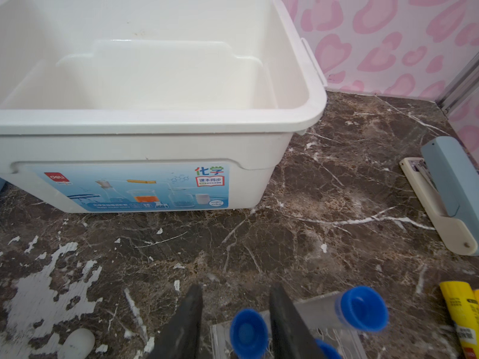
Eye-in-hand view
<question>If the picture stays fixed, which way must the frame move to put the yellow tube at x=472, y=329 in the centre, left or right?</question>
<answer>right</answer>
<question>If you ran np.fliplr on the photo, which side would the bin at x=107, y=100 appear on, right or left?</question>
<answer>right</answer>
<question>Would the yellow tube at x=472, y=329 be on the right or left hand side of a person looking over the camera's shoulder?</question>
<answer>right</answer>
